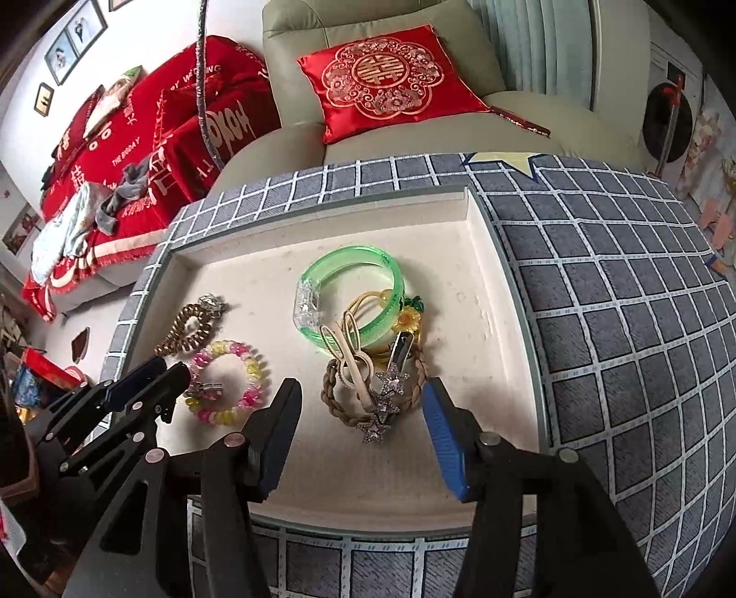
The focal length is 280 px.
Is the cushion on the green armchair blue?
No, the cushion on the armchair is red.
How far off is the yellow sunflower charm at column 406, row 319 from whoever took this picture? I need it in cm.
Around 16.2 centimetres.
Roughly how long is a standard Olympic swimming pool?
50 metres
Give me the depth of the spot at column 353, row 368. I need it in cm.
Around 14.3 centimetres.
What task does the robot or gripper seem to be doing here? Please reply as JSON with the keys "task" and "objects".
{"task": "picking up or sorting small accessories in a tray", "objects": ["bracelets", "hair ties", "hair clips"]}
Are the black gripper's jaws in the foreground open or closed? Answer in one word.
Open
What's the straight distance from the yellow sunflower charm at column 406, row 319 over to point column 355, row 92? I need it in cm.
Around 65.3 centimetres.
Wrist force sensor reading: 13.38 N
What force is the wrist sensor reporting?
The wrist sensor is reporting a force of 13.38 N.
